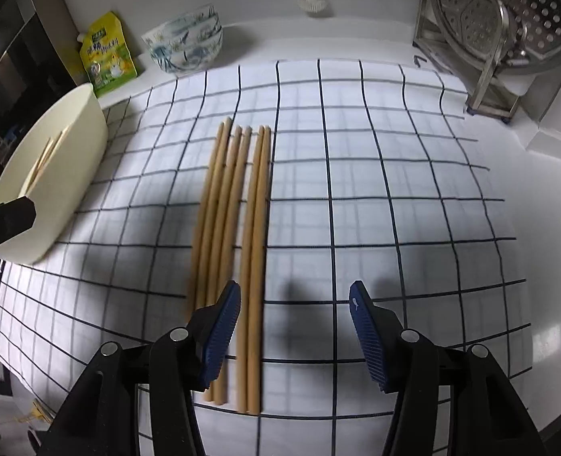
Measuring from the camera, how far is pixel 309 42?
0.330m

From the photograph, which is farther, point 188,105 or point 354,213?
point 188,105

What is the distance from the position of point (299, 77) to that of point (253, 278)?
8.75 inches

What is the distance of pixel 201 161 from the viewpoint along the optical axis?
22.2 centimetres

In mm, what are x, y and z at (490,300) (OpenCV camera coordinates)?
(158, 55, 130)

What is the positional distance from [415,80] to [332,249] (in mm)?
213

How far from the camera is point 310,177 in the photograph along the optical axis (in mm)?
198

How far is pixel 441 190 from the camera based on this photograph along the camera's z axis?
0.175 m

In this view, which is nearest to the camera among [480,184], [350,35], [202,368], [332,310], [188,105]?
[202,368]

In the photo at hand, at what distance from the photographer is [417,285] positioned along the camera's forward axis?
0.147 metres

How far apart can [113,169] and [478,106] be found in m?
0.455

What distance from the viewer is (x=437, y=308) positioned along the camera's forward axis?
138 millimetres

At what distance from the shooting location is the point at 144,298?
16.9cm

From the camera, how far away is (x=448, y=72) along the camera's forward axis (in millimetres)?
235

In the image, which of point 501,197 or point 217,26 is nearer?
point 501,197

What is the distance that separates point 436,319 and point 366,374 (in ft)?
0.200

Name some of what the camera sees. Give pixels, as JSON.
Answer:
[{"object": "white counter", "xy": [554, 278]}]

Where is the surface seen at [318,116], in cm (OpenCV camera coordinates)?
(3.7, -11.4, 23.1)
